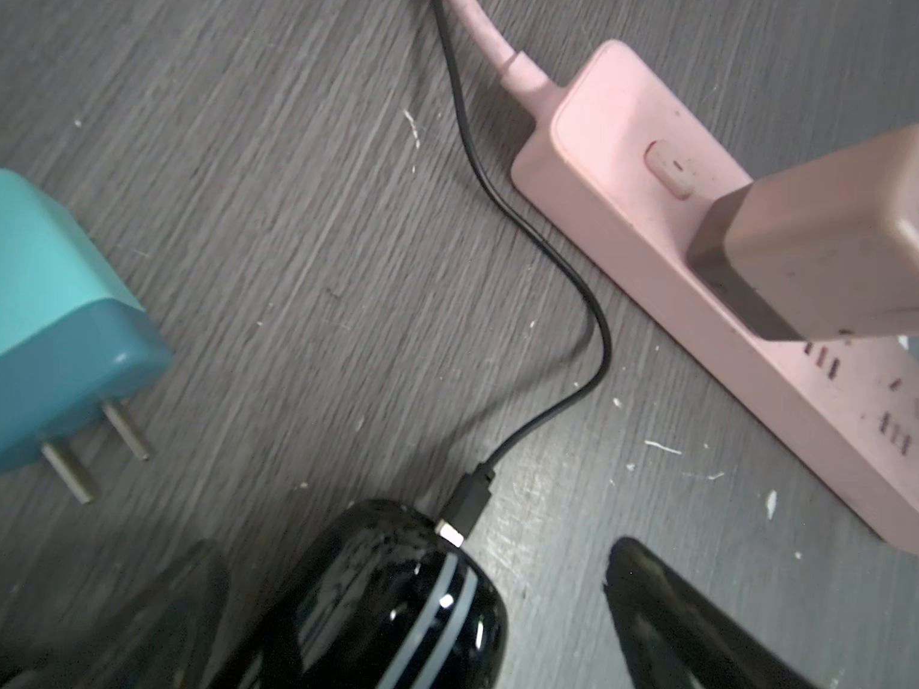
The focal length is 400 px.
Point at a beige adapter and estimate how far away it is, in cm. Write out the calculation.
Position in the image: (835, 250)
Edges: (826, 156), (836, 337)
Span in the image = √((836 − 826)² + (337 − 156)²) = 181 px
True span ≈ 4.4 cm
Distance = focal length × true span ÷ span in the image = 400 × 4.4 ÷ 181 = 9.7 cm
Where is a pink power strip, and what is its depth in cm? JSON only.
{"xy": [623, 167], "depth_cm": 12.0}
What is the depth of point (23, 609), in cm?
9.1
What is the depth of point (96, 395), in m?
0.08
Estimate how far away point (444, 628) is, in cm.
7.9
